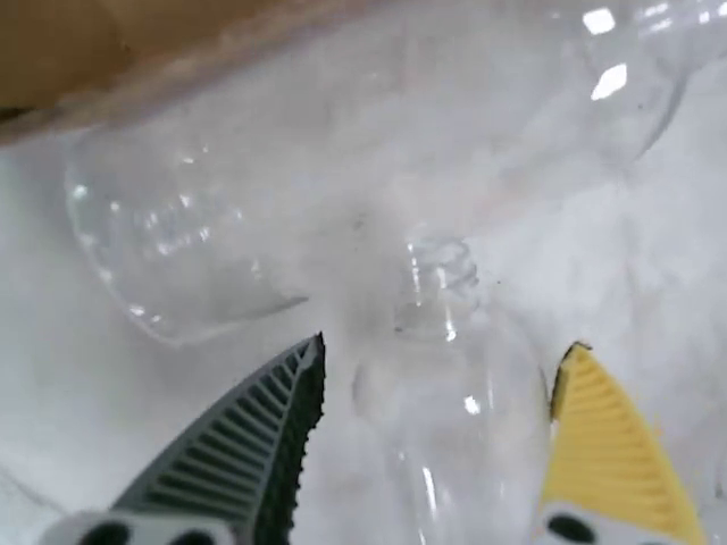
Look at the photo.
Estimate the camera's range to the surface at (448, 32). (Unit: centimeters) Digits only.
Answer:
12.3
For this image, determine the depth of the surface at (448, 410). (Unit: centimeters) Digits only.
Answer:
15.5
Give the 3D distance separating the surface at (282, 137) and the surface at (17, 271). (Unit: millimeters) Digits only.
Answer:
78
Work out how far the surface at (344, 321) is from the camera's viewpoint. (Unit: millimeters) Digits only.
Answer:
148
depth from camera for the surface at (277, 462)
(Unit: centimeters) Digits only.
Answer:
9.4
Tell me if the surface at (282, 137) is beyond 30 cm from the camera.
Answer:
no
